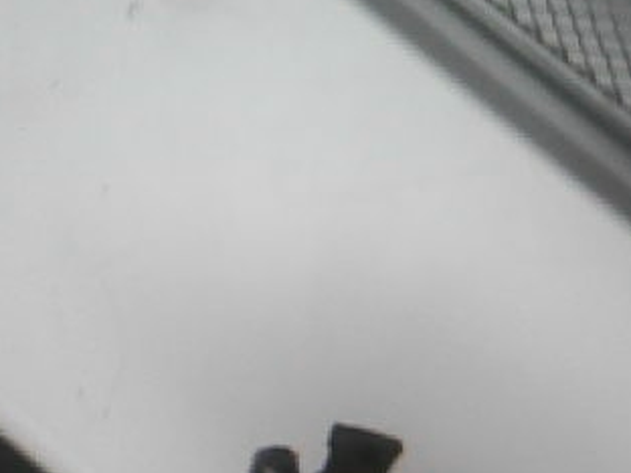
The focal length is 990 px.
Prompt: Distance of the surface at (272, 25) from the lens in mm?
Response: Roughly 225 millimetres.

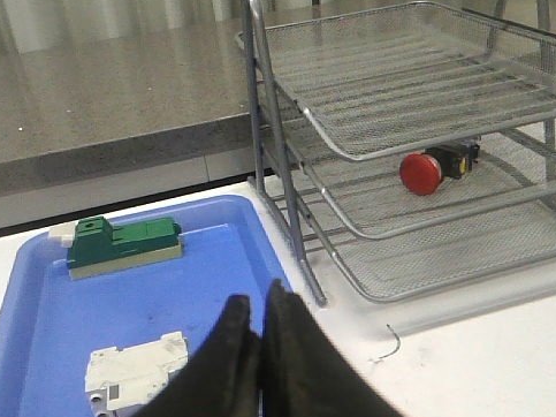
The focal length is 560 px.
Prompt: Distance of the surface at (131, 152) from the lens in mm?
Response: Roughly 699 millimetres.

